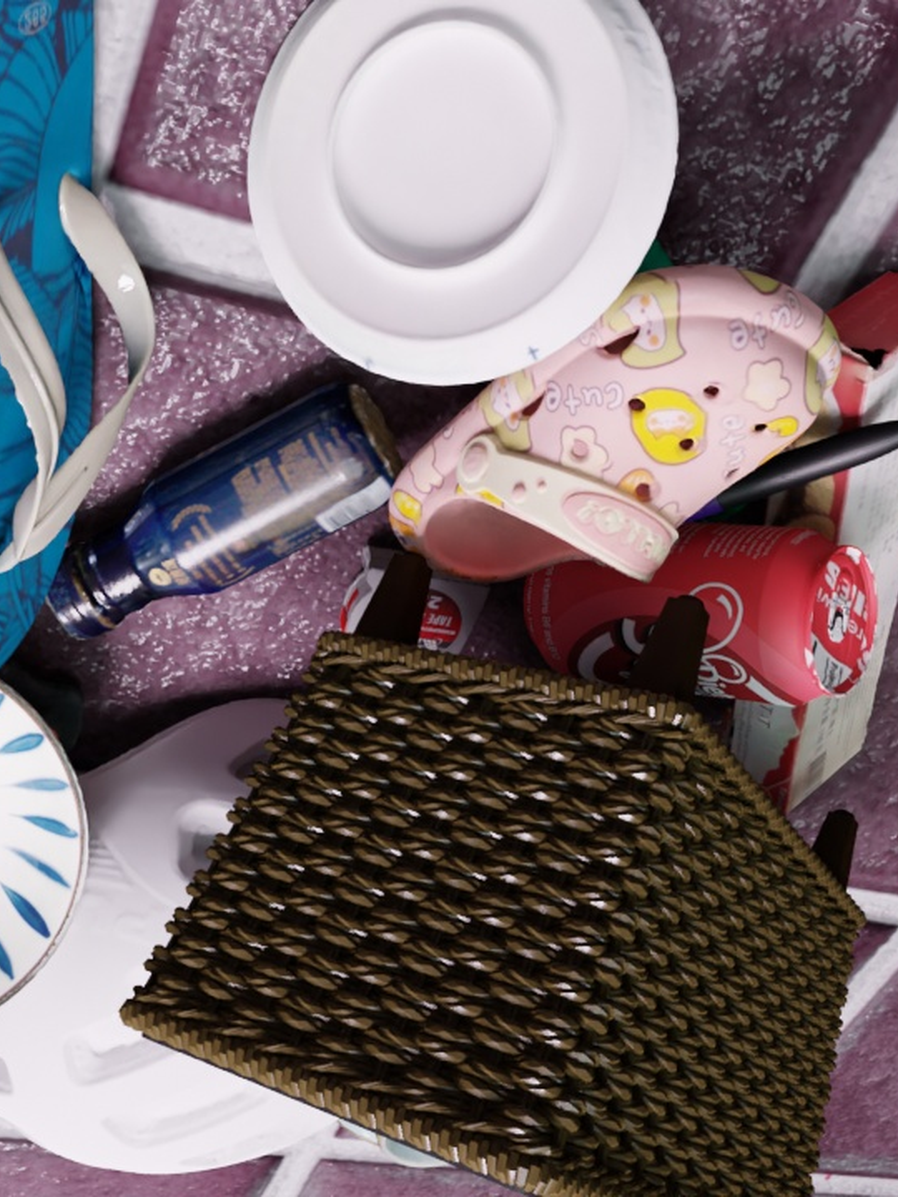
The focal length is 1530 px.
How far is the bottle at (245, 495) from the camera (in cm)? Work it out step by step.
Edge pixels: (46, 605), (387, 427)
True size across the view ≈ 16.3 cm
Apparent size = √((387 - 46)² + (605 - 427)²) = 385 px
Depth = focal length × true size / apparent size = 1530 × 16.3 / 385 = 64.8 cm
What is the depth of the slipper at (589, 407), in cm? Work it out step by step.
Edge pixels: (463, 578), (785, 285)
True size across the view ≈ 16.1 cm
Apparent size = √((785 - 463)² + (578 - 285)²) = 435 px
Depth = focal length × true size / apparent size = 1530 × 16.1 / 435 = 56.6 cm
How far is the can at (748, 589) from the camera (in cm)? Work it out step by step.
Edge pixels: (523, 586), (875, 626)
True size across the view ≈ 15.5 cm
Apparent size = √((875 - 523)² + (626 - 586)²) = 354 px
Depth = focal length × true size / apparent size = 1530 × 15.5 / 354 = 67.0 cm
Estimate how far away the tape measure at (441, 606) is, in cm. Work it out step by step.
Edge pixels: (351, 584), (472, 631)
True size across the view ≈ 6.1 cm
Apparent size = √((472 - 351)² + (631 - 584)²) = 130 px
Depth = focal length × true size / apparent size = 1530 × 6.1 / 130 = 71.8 cm
